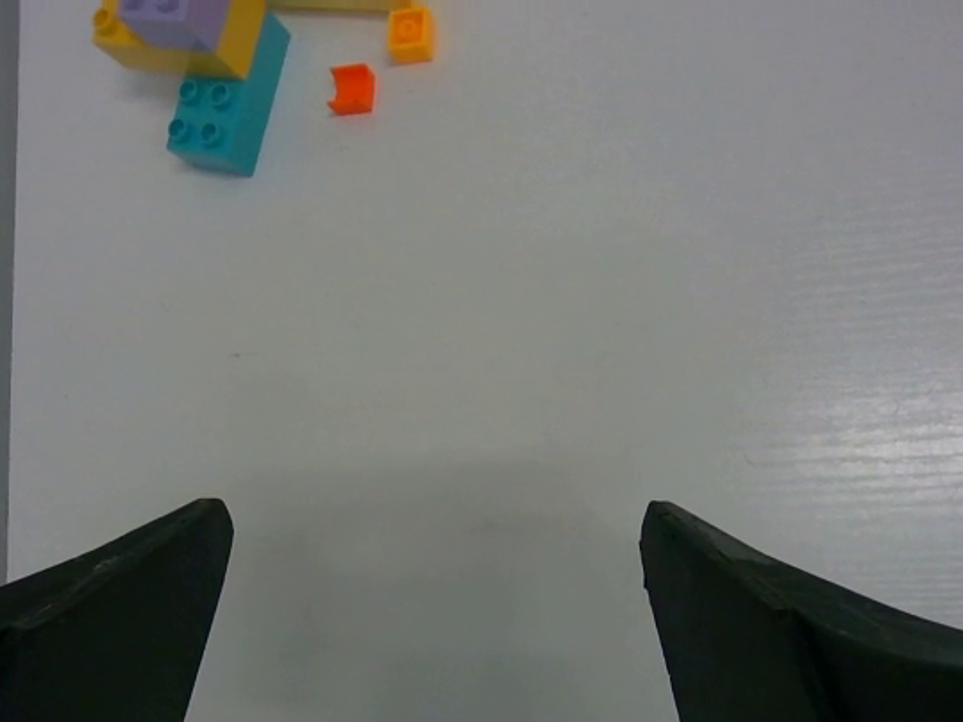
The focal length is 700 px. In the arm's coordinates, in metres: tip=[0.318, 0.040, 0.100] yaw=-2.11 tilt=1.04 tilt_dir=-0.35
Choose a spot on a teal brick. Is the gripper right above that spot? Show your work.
Teal brick: pixel (217, 129)
Going straight down, the gripper lands at: (535, 518)
Error right in the image ~ -0.119 m
Error up in the image ~ 0.154 m
Image right, in the arm's axes = (cos(yaw), sin(yaw)) = (cos(-2.11), sin(-2.11)) = (-0.513, -0.858)
Image up, in the arm's axes = (-sin(yaw), cos(yaw)) = (0.858, -0.513)
Move = error right * image right + error up * image up = -0.119 * (-0.513, -0.858) + 0.154 * (0.858, -0.513) = (0.193, 0.023) m
New position = tip + move = (0.318, 0.040) + (0.193, 0.023) = (0.511, 0.063) m
Distance to move = sqrt(0.193**2 + 0.023**2) = 0.194 m
Lined up (within 0.02 m)? 0.194 >= 0.02, so no
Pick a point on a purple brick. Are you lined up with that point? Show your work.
Purple brick: pixel (190, 25)
Going straight down, the gripper lands at: (535, 518)
Error right in the image ~ -0.108 m
Error up in the image ~ 0.174 m
Image right, in the arm's axes = (cos(yaw), sin(yaw)) = (cos(-2.11), sin(-2.11)) = (-0.513, -0.858)
Image up, in the arm's axes = (-sin(yaw), cos(yaw)) = (0.858, -0.513)
Move = error right * image right + error up * image up = -0.108 * (-0.513, -0.858) + 0.174 * (0.858, -0.513) = (0.205, 0.003) m
New position = tip + move = (0.318, 0.040) + (0.205, 0.003) = (0.523, 0.043) m
Distance to move = sqrt(0.205**2 + 0.003**2) = 0.205 m
Lined up (within 0.02 m)? 0.205 >= 0.02, so no
